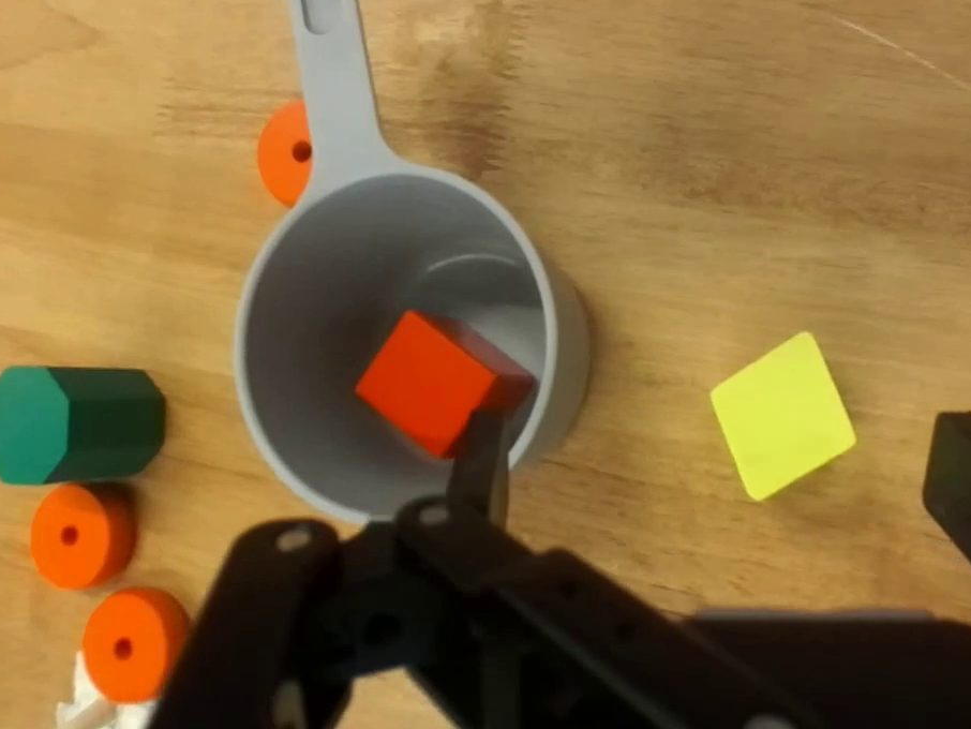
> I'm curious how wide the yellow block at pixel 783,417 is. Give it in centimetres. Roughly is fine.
3 centimetres
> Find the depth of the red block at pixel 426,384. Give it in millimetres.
210 millimetres
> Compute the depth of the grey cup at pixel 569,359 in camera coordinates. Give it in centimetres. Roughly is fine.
19 centimetres
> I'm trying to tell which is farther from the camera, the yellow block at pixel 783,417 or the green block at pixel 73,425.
The green block
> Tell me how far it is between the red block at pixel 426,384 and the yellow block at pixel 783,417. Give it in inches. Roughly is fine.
4 inches
